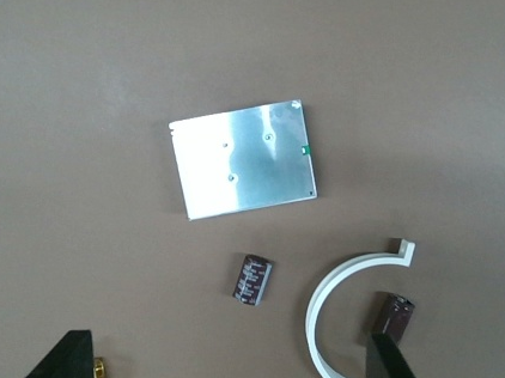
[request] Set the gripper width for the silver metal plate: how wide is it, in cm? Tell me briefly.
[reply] Just about 12.8cm.
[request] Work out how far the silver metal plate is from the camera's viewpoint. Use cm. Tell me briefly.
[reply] I'd say 45.7cm.
